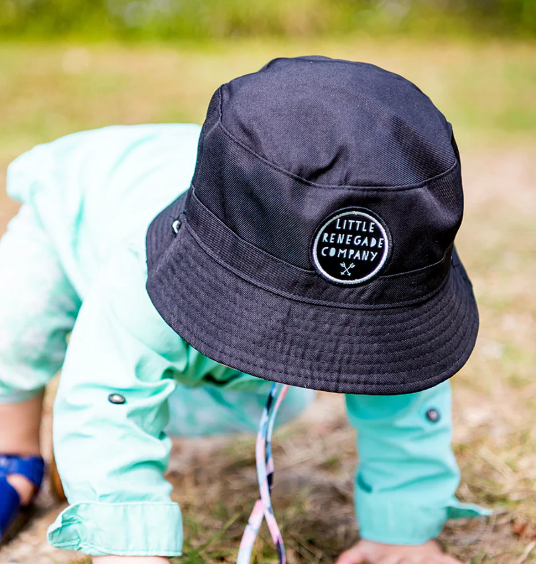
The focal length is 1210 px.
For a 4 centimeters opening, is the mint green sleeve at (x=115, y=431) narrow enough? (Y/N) N.
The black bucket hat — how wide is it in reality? 23.2 centimeters.
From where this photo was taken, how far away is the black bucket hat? 79.8 centimeters.
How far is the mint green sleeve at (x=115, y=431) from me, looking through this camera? 90.4 centimeters.
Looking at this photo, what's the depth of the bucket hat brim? 82.0 centimeters.
